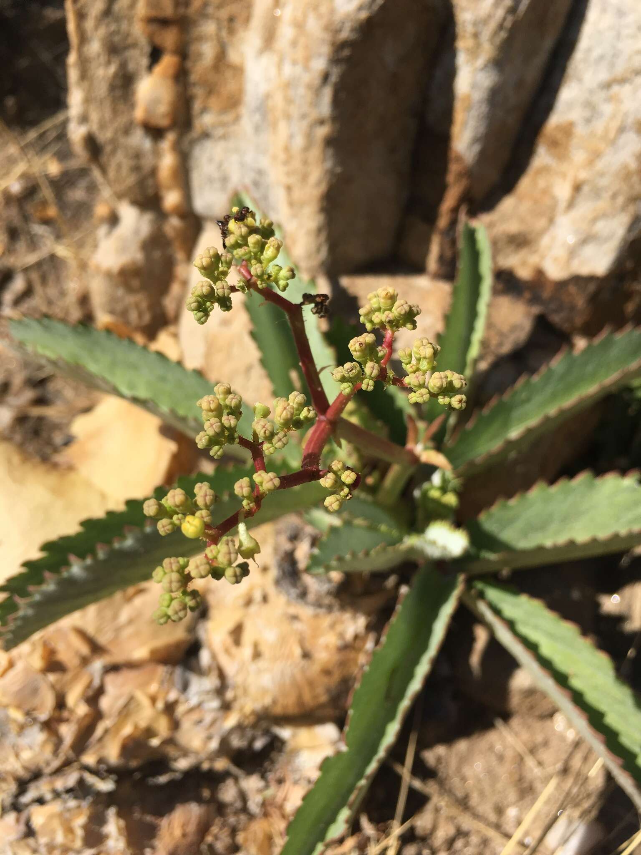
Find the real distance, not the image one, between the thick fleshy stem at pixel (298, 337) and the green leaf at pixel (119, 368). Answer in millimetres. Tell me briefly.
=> Straight line: 92 mm.
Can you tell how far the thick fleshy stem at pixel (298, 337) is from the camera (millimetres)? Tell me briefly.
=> The depth is 204 mm.
